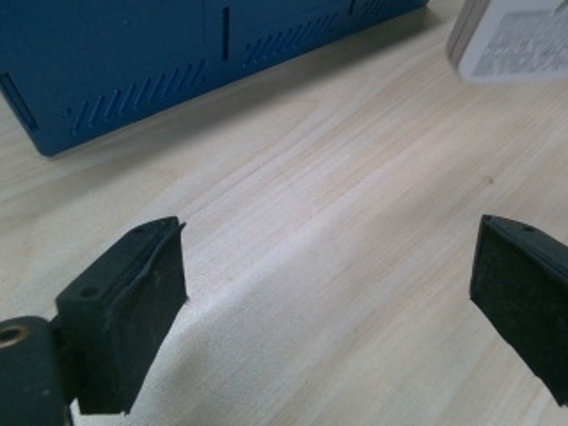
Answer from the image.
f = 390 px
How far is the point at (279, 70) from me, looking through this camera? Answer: 203 millimeters.
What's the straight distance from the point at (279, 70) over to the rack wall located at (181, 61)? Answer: 60 millimeters.
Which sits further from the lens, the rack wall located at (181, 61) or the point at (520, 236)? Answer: The rack wall located at (181, 61).
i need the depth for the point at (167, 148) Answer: 166 millimeters.
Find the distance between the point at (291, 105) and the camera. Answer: 191 millimeters.
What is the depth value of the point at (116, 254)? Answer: 78 millimeters.
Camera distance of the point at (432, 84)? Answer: 218 millimeters.
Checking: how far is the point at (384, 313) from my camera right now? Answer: 144 millimeters.
